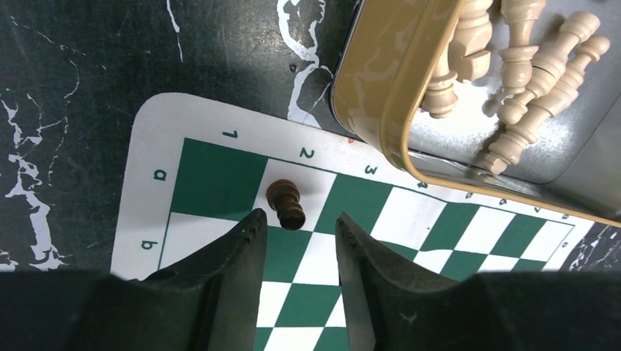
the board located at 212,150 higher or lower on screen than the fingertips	higher
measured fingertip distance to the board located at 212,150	50 millimetres
